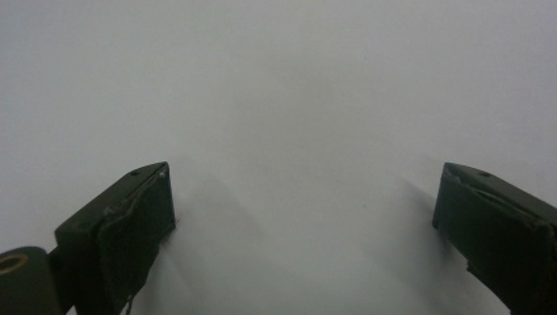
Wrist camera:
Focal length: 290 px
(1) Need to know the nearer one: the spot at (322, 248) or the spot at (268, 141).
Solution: It's the spot at (322, 248).
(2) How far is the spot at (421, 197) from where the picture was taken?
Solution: Close to 4.8 in.
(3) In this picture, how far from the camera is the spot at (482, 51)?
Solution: Looks like 6.0 in.
